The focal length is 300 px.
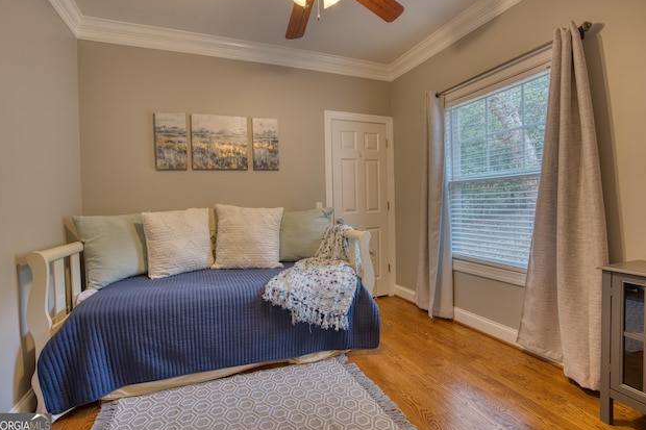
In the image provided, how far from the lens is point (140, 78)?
2.34 meters

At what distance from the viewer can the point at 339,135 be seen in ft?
9.78

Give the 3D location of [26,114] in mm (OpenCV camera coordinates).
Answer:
(-1534, -523, 1523)

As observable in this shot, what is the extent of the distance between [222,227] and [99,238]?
754 mm

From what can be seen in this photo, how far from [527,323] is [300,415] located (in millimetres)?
1474

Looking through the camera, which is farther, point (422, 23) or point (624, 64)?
point (422, 23)

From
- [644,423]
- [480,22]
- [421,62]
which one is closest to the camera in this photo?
[644,423]

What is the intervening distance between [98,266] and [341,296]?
4.90 ft

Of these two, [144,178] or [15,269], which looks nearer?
[15,269]

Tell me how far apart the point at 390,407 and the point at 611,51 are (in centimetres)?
212

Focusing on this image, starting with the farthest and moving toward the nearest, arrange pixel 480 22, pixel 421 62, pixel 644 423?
pixel 421 62 > pixel 480 22 > pixel 644 423

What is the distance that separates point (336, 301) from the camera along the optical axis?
1.80 metres

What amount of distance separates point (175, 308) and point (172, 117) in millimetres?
1593

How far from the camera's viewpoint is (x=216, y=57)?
2543 millimetres

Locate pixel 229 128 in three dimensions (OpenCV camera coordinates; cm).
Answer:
(-81, -75, 257)

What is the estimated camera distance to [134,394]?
156 cm

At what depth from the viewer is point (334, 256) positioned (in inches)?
88.7

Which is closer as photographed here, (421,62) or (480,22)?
(480,22)

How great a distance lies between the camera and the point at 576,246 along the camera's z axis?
1643 millimetres

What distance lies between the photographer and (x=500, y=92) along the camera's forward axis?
2132mm

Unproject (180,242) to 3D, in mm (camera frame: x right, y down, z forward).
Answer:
(-969, 184, 2024)

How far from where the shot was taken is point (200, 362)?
1.64 meters

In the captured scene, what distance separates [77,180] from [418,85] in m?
2.92
